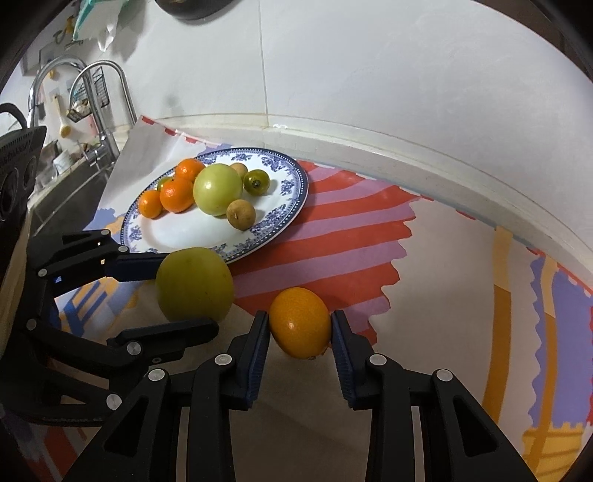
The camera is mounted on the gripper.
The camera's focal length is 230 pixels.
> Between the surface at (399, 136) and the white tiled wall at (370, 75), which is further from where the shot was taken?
The surface at (399, 136) is further.
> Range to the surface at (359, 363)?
7.5 centimeters, roughly.
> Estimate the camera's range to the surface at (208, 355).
13.0 centimeters or so.
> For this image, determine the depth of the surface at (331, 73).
About 18.4 centimeters from the camera.
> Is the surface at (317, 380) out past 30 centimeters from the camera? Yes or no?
no
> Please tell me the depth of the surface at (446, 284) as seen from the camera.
Estimated at 15.8 centimeters.
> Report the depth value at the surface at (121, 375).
Approximately 6.4 centimeters.
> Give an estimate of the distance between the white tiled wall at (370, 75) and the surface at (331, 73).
Close to 4.3 centimeters.
